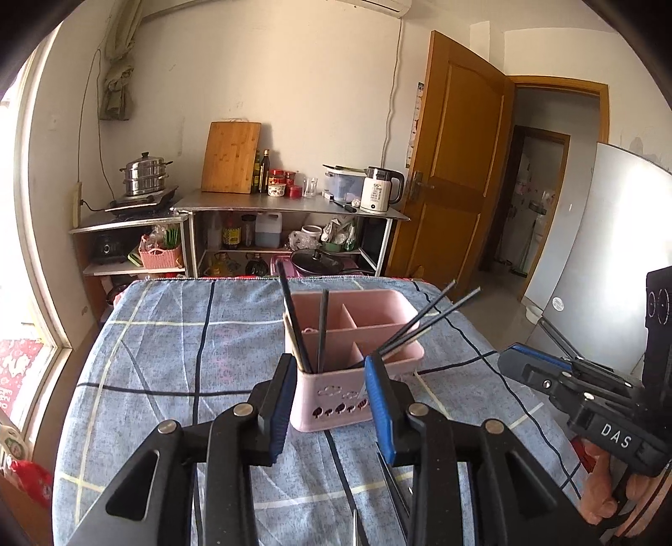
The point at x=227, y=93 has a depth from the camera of 1.09m.
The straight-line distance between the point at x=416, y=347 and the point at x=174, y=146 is 1.66m.
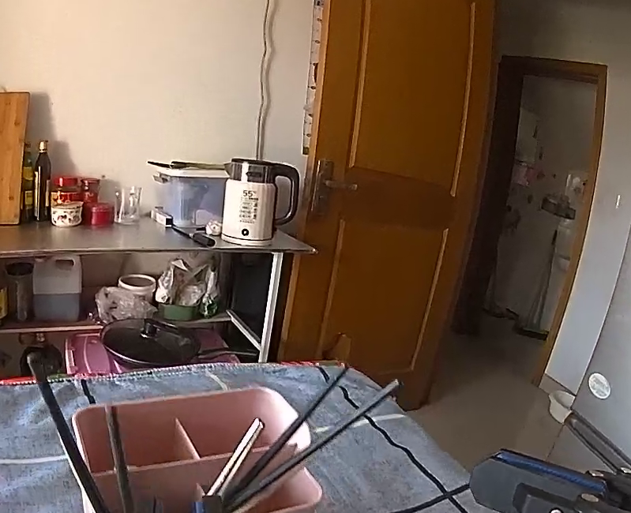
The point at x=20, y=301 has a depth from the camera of 1.35m.
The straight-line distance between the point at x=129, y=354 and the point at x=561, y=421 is 2.29m.
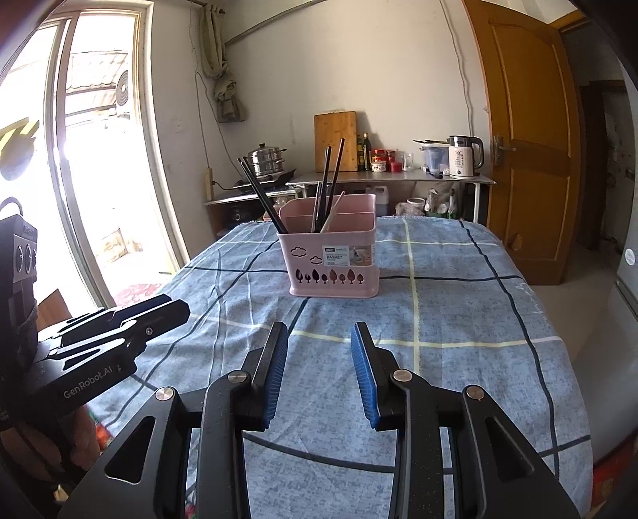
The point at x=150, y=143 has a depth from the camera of 1.13m.
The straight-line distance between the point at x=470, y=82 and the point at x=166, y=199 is 2.21m.
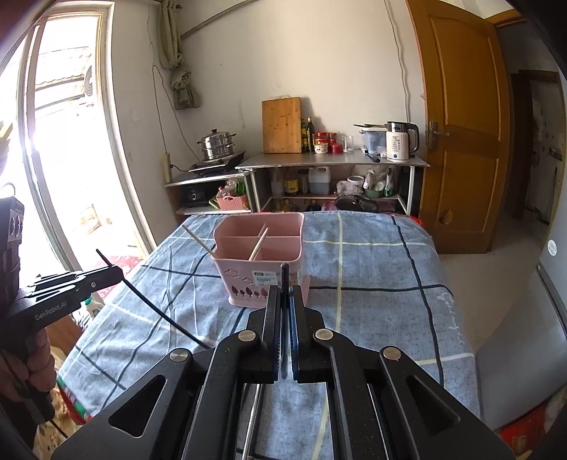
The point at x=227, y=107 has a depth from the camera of 1.56m.
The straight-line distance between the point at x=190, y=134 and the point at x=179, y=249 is 1.56m.
